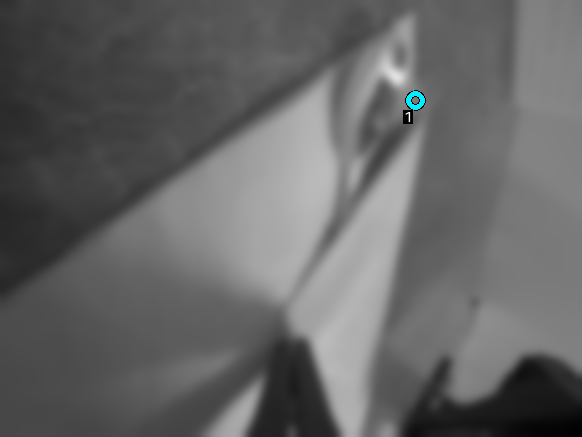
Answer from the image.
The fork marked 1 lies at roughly five inches from the camera.
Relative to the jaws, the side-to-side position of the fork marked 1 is three inches right.
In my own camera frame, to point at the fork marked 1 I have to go up.
